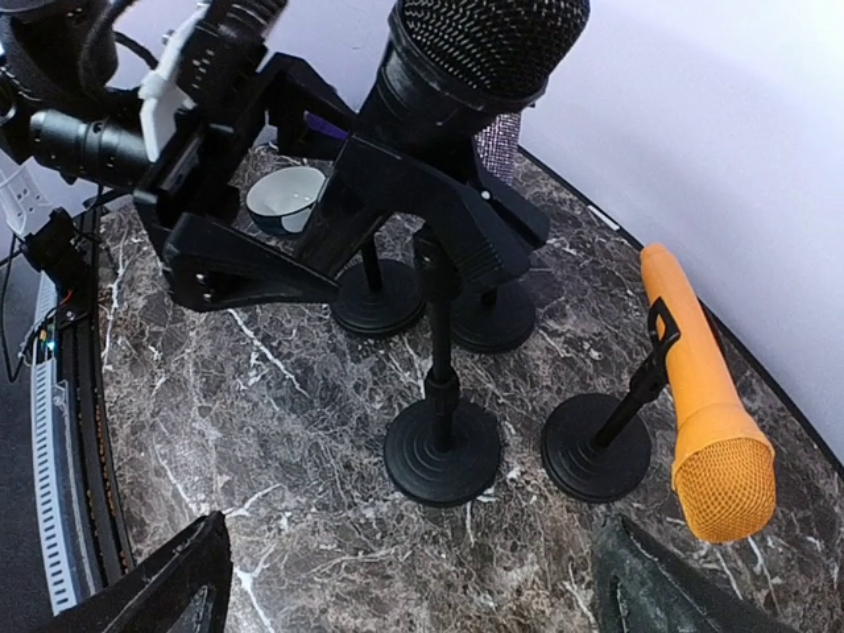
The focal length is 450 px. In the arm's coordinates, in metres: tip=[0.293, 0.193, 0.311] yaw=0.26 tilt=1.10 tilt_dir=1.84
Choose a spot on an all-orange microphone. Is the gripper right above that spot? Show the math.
All-orange microphone: pixel (722, 474)
Going straight down, the gripper lands at: (423, 598)
Offset right in the picture: about 0.124 m
Offset up in the picture: about 0.022 m
Picture right, in the arm's axes = (cos(yaw), sin(yaw)) = (cos(0.26), sin(0.26)) = (0.966, 0.257)
Picture up, in the arm's axes = (-sin(yaw), cos(yaw)) = (-0.257, 0.966)
Move = offset right * picture right + offset up * picture up = 0.124 * (0.966, 0.257) + 0.022 * (-0.257, 0.966) = (0.114, 0.053) m
Goal = tip + move = (0.293, 0.193) + (0.114, 0.053) = (0.407, 0.246) m
Length of the move = sqrt(0.114^2 + 0.053^2) = 0.126 m
Lined up (within 0.02 m)? 0.126 >= 0.02, so no
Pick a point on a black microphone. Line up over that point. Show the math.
Black microphone: pixel (464, 62)
Going straight down, the gripper lands at: (423, 598)
Offset right in the picture: about 0.017 m
Offset up in the picture: about 0.104 m
Picture right, in the arm's axes = (cos(yaw), sin(yaw)) = (cos(0.26), sin(0.26)) = (0.966, 0.257)
Picture up, in the arm's axes = (-sin(yaw), cos(yaw)) = (-0.257, 0.966)
Move = offset right * picture right + offset up * picture up = 0.017 * (0.966, 0.257) + 0.104 * (-0.257, 0.966) = (-0.010, 0.105) m
Goal = tip + move = (0.293, 0.193) + (-0.010, 0.105) = (0.283, 0.298) m
Length of the move = sqrt((-0.010)^2 + 0.105^2) = 0.105 m
Already lined up (within 0.02 m)? 0.105 >= 0.02, so no
